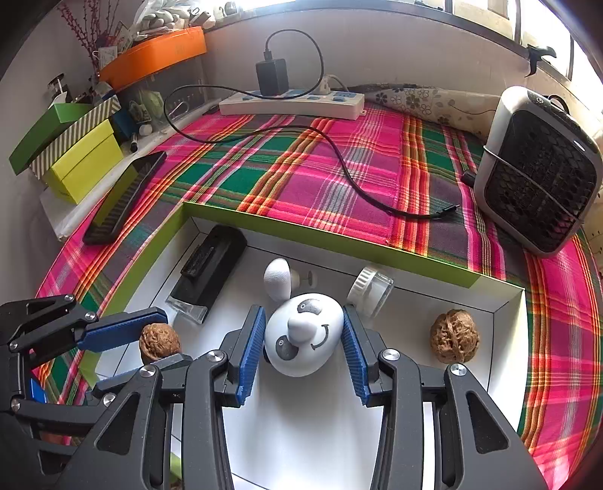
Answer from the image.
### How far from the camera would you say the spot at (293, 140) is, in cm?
Roughly 25.9 cm from the viewpoint.

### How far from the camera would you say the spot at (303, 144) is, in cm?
Roughly 24.9 cm from the viewpoint.

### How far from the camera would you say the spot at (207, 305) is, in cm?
Roughly 13.1 cm from the viewpoint.

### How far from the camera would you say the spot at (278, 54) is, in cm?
Roughly 34.2 cm from the viewpoint.

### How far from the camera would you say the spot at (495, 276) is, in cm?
Roughly 13.1 cm from the viewpoint.

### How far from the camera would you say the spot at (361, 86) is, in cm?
Roughly 33.6 cm from the viewpoint.

